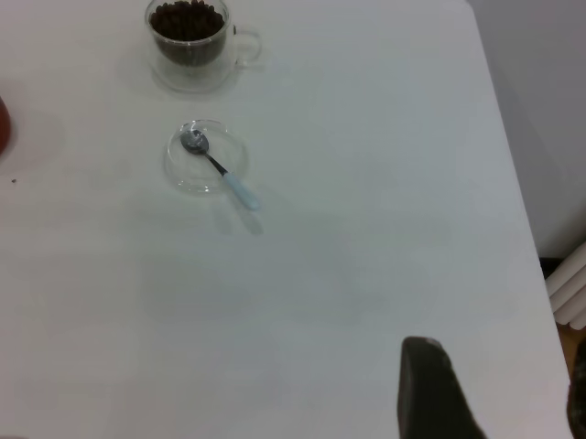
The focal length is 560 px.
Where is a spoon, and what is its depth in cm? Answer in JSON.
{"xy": [196, 144], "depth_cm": 57.5}
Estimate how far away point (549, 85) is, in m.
0.93
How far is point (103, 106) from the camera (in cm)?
59.5
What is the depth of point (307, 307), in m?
0.49
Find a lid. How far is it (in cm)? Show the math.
Pixel: (189, 171)
Edge pixels: (165, 156), (245, 156)
Span in the image = 245 - 165 = 80 px
Physical span: about 8.2 cm
Distance from the camera = focal length * physical span / span in the image = 560 * 8.2 / 80 = 57.4 cm
